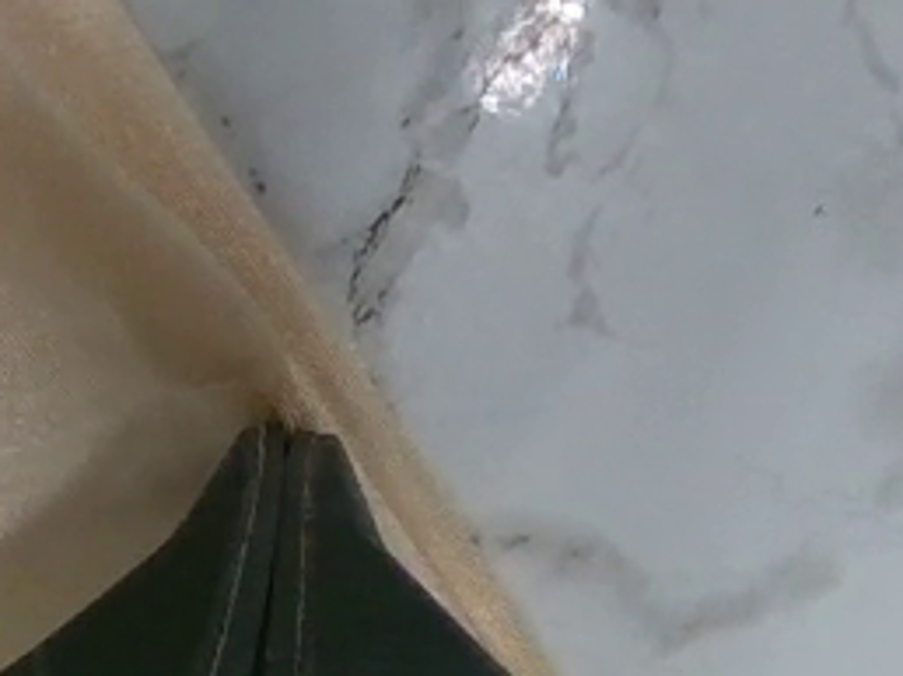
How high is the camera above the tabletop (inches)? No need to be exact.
The camera is at 6 inches.

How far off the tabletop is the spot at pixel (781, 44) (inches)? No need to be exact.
Its height is 0 inches.

